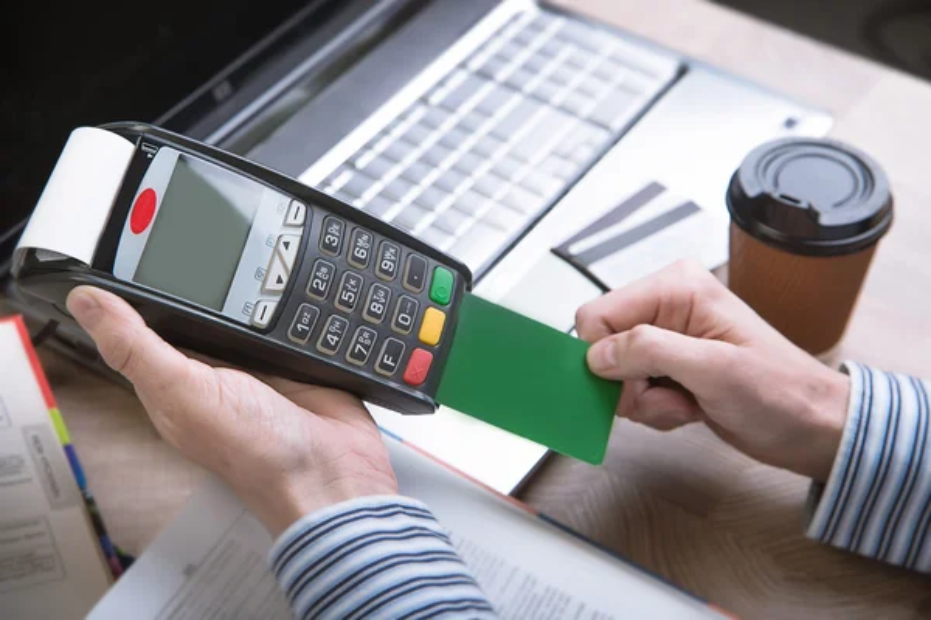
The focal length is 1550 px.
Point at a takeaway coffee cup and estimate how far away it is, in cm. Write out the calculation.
Pixel: (806, 234)
Endpoints: (796, 343), (813, 140)
Apparent size = √((813 − 796)² + (343 − 140)²) = 204 px
Actual size ≈ 8.9 cm
Depth = focal length × actual size / apparent size = 1550 × 8.9 / 204 = 67.6 cm
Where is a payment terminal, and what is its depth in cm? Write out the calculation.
Pixel: (244, 264)
Endpoints: (45, 189), (452, 341)
Apparent size = √((452 − 45)² + (341 − 189)²) = 434 px
Actual size ≈ 18.1 cm
Depth = focal length × actual size / apparent size = 1550 × 18.1 / 434 = 64.6 cm
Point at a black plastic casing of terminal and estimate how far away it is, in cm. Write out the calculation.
Pixel: (224, 327)
Endpoints: (19, 253), (447, 349)
Apparent size = √((447 − 19)² + (349 − 253)²) = 439 px
Actual size ≈ 18.1 cm
Depth = focal length × actual size / apparent size = 1550 × 18.1 / 439 = 63.9 cm
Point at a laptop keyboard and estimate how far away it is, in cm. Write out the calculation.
Pixel: (501, 135)
Endpoints: (377, 216), (641, 48)
Apparent size = √((641 − 377)² + (216 − 48)²) = 313 px
Actual size ≈ 16.1 cm
Depth = focal length × actual size / apparent size = 1550 × 16.1 / 313 = 79.7 cm
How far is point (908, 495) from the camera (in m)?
0.647
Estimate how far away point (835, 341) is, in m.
0.734
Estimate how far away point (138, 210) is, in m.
0.630
